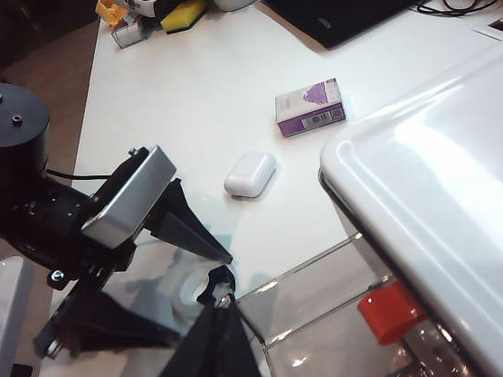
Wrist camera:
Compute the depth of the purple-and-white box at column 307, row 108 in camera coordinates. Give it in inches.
Estimated at 17.8 in.

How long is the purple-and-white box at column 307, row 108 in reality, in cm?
It measures roughly 7.3 cm.

